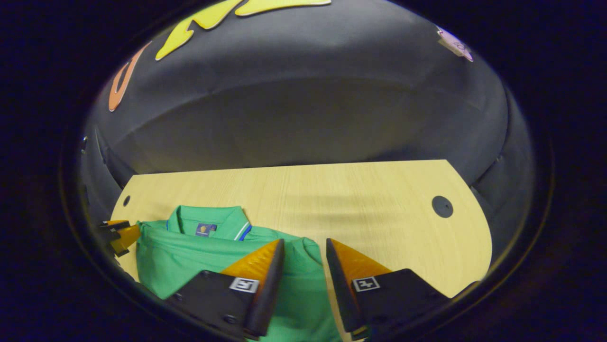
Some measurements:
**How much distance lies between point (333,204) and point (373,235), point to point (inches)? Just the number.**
3.2

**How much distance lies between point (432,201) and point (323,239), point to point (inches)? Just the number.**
8.6

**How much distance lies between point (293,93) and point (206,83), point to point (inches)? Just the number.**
5.7

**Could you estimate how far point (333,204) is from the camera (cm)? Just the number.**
22.6

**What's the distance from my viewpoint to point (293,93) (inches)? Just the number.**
7.5

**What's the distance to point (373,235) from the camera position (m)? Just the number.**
0.177

